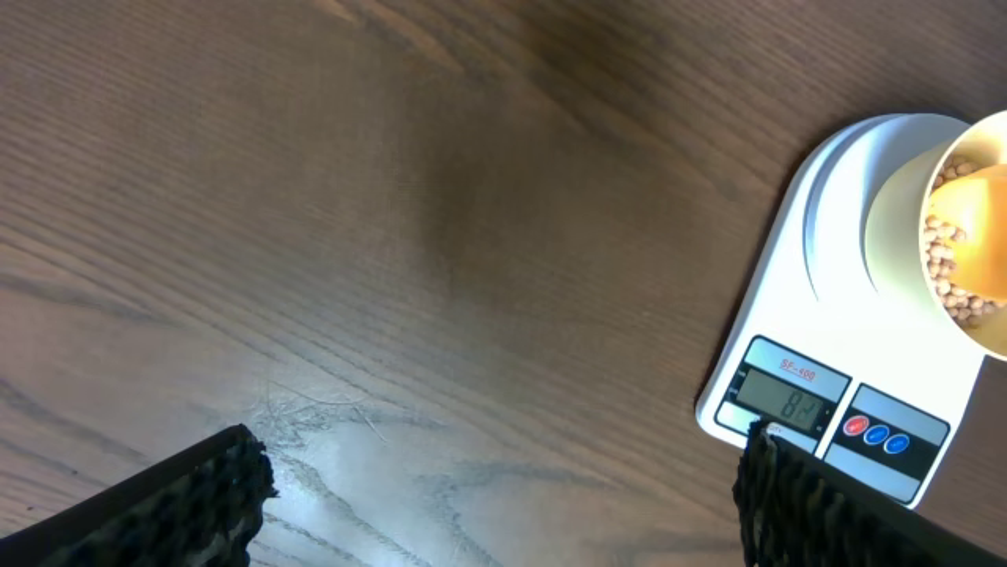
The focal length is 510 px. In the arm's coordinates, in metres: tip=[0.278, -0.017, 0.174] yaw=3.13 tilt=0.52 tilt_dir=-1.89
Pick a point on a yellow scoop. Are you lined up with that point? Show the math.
Yellow scoop: pixel (970, 197)
Where the gripper would land: (446, 361)
Error right in the image ≈ 0.262 m
Error up in the image ≈ 0.088 m
Image right, in the arm's axes = (cos(yaw), sin(yaw)) = (cos(3.13), sin(3.13)) = (-1.000, 0.012)
Image up, in the arm's axes = (-sin(yaw), cos(yaw)) = (-0.012, -1.000)
Move = error right * image right + error up * image up = 0.262 * (-1.000, 0.012) + 0.088 * (-0.012, -1.000) = (-0.263, -0.085) m
Target = tip + move = (0.278, -0.017) + (-0.263, -0.085) = (0.015, -0.102) m
Distance to move = sqrt((-0.263)^2 + (-0.085)^2) = 0.276 m
Lined up (within 0.02 m)? 0.276 >= 0.02, so no
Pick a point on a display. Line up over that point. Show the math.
Display: pixel (781, 400)
Where the gripper would land: (446, 361)
Error right in the image ≈ 0.184 m
Error up in the image ≈ -0.022 m
Image right, in the arm's axes = (cos(yaw), sin(yaw)) = (cos(3.13), sin(3.13)) = (-1.000, 0.012)
Image up, in the arm's axes = (-sin(yaw), cos(yaw)) = (-0.012, -1.000)
Move = error right * image right + error up * image up = 0.184 * (-1.000, 0.012) + (-0.022) * (-0.012, -1.000) = (-0.184, 0.024) m
Target = tip + move = (0.278, -0.017) + (-0.184, 0.024) = (0.094, 0.007) m
Distance to move = sqrt((-0.184)^2 + 0.024^2) = 0.186 m
Lined up already (within 0.02 m)? 0.186 >= 0.02, so no
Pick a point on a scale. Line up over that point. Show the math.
Scale: pixel (837, 364)
Where the gripper would land: (446, 361)
Error right in the image ≈ 0.217 m
Error up in the image ≈ -0.001 m
Image right, in the arm's axes = (cos(yaw), sin(yaw)) = (cos(3.13), sin(3.13)) = (-1.000, 0.012)
Image up, in the arm's axes = (-sin(yaw), cos(yaw)) = (-0.012, -1.000)
Move = error right * image right + error up * image up = 0.217 * (-1.000, 0.012) + (-0.001) * (-0.012, -1.000) = (-0.217, 0.004) m
Target = tip + move = (0.278, -0.017) + (-0.217, 0.004) = (0.061, -0.013) m
Distance to move = sqrt((-0.217)^2 + 0.004^2) = 0.217 m
Lined up already (within 0.02 m)? 0.217 >= 0.02, so no
